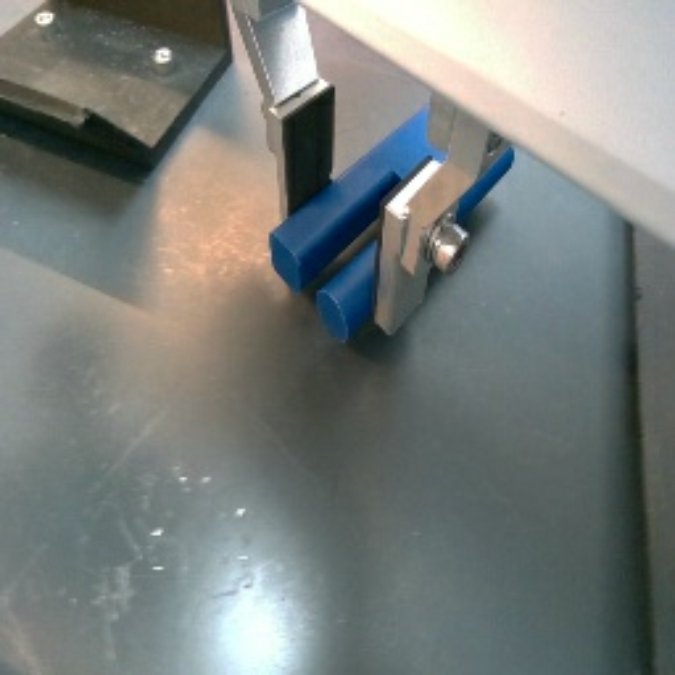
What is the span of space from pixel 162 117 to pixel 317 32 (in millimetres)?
107

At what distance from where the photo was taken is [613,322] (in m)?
0.156

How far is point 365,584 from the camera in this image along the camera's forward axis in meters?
0.115

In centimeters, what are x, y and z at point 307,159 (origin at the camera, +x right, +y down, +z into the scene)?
(-0.8, -4.5, 13.9)

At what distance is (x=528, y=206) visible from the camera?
0.604 ft

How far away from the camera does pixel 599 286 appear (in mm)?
165

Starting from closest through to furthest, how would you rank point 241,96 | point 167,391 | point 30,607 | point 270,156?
point 30,607
point 167,391
point 270,156
point 241,96

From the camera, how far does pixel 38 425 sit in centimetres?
13.3

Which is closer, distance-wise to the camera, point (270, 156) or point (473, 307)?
point (473, 307)

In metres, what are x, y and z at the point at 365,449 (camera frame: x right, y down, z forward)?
(0.011, 0.027, 0.132)

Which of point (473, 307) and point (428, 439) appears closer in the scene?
point (428, 439)

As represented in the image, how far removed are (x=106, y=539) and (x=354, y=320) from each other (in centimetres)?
8.8

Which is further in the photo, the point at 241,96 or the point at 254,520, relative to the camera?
the point at 241,96

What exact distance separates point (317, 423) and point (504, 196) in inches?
4.73

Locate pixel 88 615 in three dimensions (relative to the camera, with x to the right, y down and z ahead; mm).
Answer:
(-65, 56, 110)

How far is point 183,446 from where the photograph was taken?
0.131 m

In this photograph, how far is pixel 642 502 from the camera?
121 millimetres

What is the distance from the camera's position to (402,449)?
0.132m

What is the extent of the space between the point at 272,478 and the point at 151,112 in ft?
0.493

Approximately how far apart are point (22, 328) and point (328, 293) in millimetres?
114

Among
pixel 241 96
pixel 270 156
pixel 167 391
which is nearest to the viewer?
pixel 167 391

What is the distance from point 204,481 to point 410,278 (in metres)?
0.078

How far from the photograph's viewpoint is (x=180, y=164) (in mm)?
191
